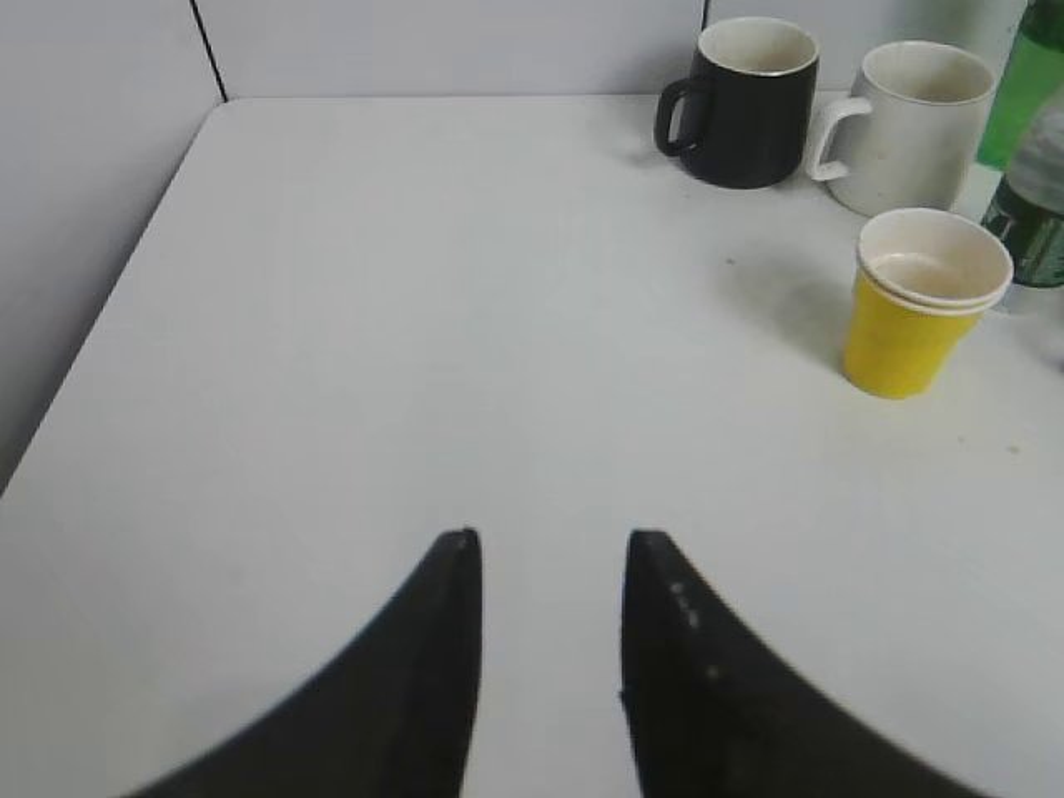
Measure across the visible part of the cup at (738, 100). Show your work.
Actual size ≈ 10.1 cm
Edge pixels: (665, 88), (808, 112)
Size in the image = √((808 − 665)² + (112 − 88)²) = 145 px
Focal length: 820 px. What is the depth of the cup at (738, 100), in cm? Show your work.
Distance from the camera = focal length × actual size / size in the image = 820 × 10.1 / 145 = 57.1 cm
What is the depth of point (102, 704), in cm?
34.2
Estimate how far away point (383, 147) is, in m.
0.626
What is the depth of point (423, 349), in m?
0.480
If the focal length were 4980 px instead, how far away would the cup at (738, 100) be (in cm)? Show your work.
Distance from the camera = focal length × actual size / size in the image = 4980 × 10.1 / 145 = 346.9 cm
